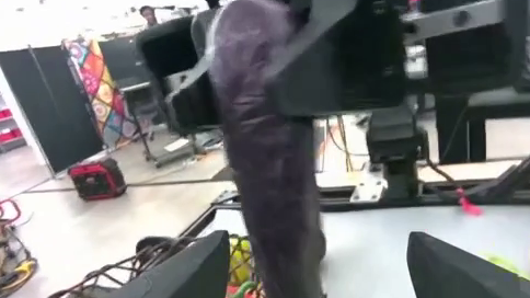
hmm, the dark purple eggplant near (267, 181)... left of my hand or right?
Answer: Left
In the image seen by the wrist camera, must the arm shift upward or downward to aim at the dark purple eggplant near (267, 181)?
Answer: Up
Measured only along the gripper's pointing direction, how far away from the fingertips is the dark purple eggplant near (267, 181)? Round it. Spell it out.
Answer: Two centimetres
